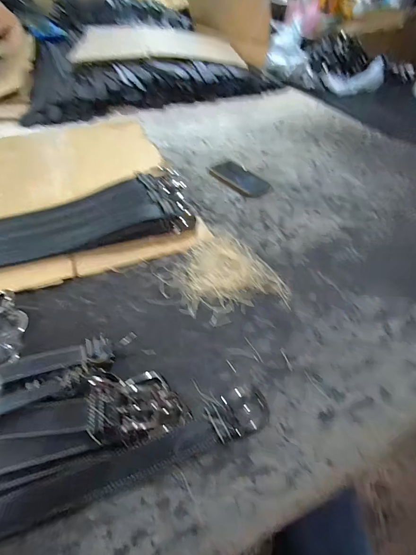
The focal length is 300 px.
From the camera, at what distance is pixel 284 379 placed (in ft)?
1.336

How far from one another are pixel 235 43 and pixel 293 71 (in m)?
0.577

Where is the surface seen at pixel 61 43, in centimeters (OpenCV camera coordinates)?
(-77.9, -124.8, 159.4)

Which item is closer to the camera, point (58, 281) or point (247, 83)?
point (58, 281)

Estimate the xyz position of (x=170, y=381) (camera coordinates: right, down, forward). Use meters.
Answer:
(-0.050, 0.139, 0.398)

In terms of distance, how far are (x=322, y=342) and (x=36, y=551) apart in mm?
402

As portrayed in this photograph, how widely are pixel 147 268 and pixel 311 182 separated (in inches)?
19.01

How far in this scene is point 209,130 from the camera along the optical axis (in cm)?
96.3

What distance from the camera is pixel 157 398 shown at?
0.365 m

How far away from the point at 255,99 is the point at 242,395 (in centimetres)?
115.3

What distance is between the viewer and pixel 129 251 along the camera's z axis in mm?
566

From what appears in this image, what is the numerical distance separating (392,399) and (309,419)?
0.366 ft

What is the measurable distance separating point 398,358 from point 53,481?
461 millimetres

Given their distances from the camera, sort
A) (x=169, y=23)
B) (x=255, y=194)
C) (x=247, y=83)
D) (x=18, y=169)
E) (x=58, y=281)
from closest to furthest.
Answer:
(x=58, y=281)
(x=255, y=194)
(x=18, y=169)
(x=247, y=83)
(x=169, y=23)

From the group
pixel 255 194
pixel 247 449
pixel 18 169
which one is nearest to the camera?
pixel 247 449

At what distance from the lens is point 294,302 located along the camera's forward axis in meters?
0.497

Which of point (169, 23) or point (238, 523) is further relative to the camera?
point (169, 23)

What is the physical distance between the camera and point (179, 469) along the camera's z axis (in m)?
0.332

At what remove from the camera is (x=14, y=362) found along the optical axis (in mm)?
386

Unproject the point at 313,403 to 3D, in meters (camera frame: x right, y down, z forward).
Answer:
(0.135, 0.162, 0.385)

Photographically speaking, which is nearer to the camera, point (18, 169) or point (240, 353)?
point (240, 353)

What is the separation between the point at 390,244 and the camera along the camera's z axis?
1.981ft

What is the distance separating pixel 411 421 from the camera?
0.373 metres
